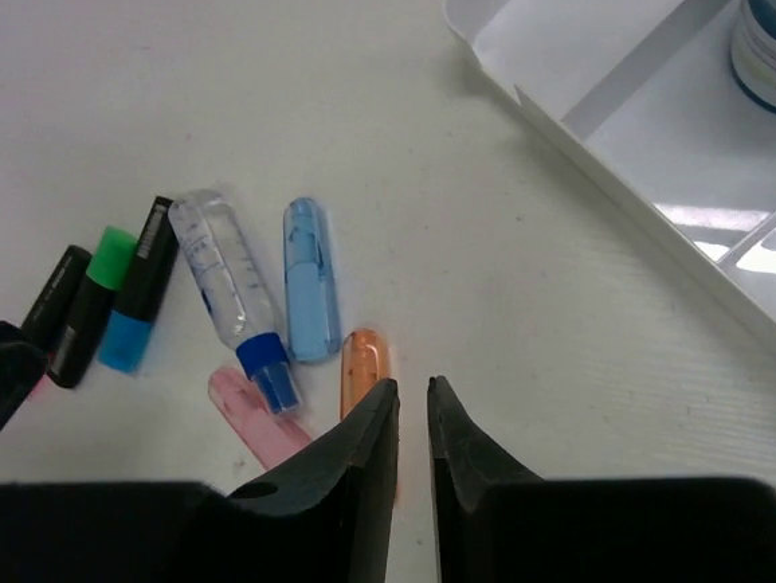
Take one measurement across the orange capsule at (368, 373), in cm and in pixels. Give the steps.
Physical size: about 2.4 cm
Edges: (342, 373), (390, 374)
Size in the image = sqrt((390 - 342)^2 + (374 - 373)^2) = 48 px
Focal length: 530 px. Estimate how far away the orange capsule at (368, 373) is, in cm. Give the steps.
Distance from the camera = focal length * physical size / size in the image = 530 * 2.4 / 48 = 26.5 cm
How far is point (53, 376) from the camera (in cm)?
33.2
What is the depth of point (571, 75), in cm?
23.8
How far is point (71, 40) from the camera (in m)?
0.380
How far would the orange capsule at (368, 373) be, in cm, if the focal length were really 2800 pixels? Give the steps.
Distance from the camera = focal length * physical size / size in the image = 2800 * 2.4 / 48 = 140.0 cm
